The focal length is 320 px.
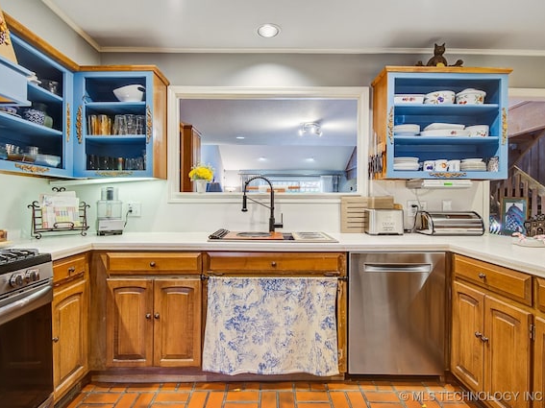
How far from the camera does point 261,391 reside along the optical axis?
1.91m

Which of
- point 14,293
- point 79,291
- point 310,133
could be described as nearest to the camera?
point 14,293

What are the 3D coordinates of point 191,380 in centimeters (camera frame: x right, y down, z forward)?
(-51, 111, 198)

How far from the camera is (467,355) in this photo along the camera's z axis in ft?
5.85

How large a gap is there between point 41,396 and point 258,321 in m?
1.09

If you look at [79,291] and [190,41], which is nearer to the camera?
[79,291]

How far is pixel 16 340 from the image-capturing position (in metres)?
1.32

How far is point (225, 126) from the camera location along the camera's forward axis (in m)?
4.88

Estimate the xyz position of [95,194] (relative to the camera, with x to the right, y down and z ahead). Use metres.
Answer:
(-1.44, -0.08, 2.55)

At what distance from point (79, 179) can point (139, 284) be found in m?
1.00

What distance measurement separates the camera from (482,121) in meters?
2.57

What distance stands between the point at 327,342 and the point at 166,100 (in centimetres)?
215

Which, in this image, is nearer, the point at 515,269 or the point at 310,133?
the point at 515,269

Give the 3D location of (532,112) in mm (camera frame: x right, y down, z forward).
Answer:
(3377, -1190, 4204)

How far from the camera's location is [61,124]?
2.18 metres

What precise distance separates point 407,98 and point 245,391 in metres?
2.26

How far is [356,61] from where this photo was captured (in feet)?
8.57

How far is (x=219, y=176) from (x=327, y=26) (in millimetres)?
5393

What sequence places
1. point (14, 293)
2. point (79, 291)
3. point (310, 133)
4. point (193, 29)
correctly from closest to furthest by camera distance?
point (14, 293) → point (79, 291) → point (193, 29) → point (310, 133)

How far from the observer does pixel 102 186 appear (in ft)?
8.41

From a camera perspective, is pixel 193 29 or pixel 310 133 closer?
pixel 193 29

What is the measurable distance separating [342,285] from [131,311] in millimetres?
1296

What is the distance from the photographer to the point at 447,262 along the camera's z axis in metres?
1.96
